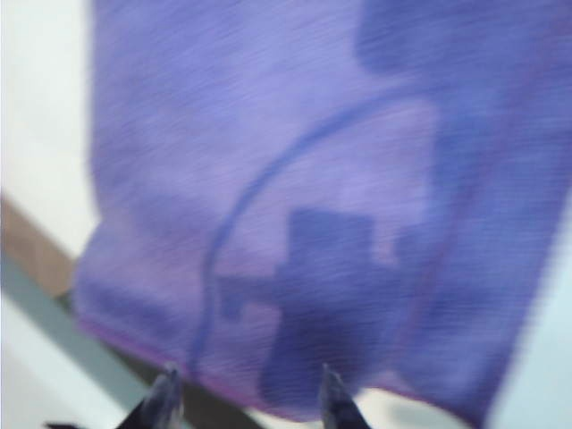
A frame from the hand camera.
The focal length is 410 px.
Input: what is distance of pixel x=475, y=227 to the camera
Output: ~11.8 cm
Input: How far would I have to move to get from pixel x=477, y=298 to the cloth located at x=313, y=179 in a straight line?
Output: ~6.2 cm
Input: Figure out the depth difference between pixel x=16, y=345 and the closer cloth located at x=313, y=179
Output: ~10.6 cm
